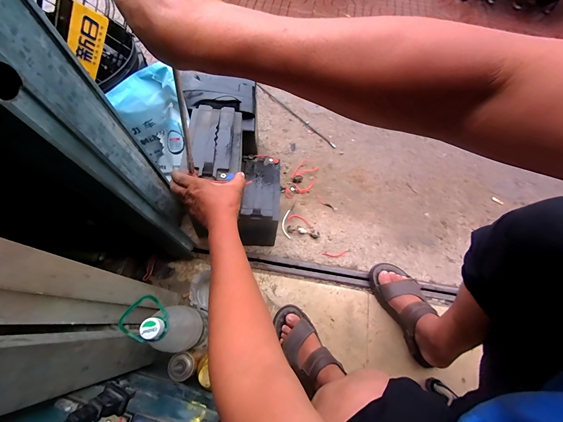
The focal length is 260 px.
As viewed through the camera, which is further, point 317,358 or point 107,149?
point 317,358

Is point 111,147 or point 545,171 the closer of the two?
point 545,171

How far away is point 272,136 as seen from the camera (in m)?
1.077

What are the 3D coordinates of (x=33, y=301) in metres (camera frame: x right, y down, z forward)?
(-0.269, 0.098, 0.285)

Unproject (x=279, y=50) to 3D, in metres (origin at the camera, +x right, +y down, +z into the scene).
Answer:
(-0.001, -0.138, 0.225)

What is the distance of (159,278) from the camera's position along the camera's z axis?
2.526ft

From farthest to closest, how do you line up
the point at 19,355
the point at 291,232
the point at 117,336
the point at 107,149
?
the point at 291,232 → the point at 107,149 → the point at 117,336 → the point at 19,355

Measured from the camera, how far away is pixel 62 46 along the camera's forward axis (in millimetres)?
365

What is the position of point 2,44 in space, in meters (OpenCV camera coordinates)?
(-0.319, -0.191, 0.300)

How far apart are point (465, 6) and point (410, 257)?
6.939 feet

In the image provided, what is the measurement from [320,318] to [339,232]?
0.281 m

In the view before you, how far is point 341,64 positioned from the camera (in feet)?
0.715

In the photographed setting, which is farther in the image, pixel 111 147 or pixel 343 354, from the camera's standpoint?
pixel 343 354

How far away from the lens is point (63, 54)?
0.369 meters

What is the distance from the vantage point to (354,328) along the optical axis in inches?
28.58

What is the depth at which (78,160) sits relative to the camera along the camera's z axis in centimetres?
32.5

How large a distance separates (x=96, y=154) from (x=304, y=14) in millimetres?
1775

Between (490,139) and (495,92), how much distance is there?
0.037 metres

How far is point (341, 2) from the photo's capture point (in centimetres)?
170.2

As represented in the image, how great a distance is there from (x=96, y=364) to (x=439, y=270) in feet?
2.915

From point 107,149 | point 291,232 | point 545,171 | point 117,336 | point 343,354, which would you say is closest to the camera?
point 545,171

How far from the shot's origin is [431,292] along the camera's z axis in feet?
2.508

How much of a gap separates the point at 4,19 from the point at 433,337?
884 mm
